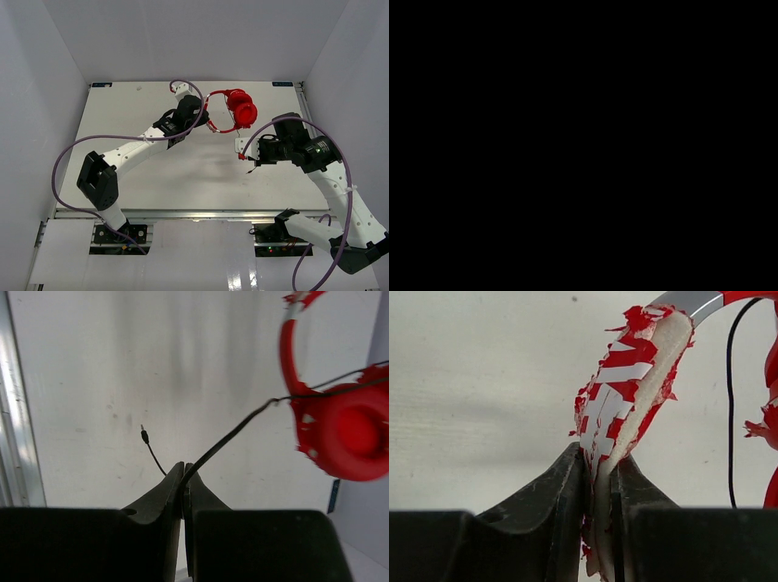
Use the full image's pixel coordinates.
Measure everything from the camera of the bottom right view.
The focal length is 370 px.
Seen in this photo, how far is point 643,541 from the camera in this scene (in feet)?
0.116

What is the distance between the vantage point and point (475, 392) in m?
0.337

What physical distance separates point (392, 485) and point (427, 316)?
0.146 metres

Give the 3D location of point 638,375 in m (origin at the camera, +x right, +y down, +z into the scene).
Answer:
(0.016, -0.018, 0.106)

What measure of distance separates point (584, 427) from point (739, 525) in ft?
0.296

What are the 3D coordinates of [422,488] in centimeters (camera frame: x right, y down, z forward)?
(-13.2, 4.2, 31.4)

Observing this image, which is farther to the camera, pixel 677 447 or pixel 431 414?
pixel 677 447

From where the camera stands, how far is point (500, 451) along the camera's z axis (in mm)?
346

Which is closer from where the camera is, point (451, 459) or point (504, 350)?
point (451, 459)

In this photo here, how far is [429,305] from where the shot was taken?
0.321 m

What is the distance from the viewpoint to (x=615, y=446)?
4.29 inches

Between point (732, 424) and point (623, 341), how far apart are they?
433 millimetres

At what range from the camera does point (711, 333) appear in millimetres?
499

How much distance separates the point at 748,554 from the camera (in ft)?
0.104

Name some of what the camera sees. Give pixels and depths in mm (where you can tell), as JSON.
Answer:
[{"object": "peeling headband", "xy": [634, 370], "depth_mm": 107}, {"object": "cable", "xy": [730, 418]}]

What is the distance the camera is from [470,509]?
0.331 meters

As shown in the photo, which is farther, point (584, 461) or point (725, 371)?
point (725, 371)
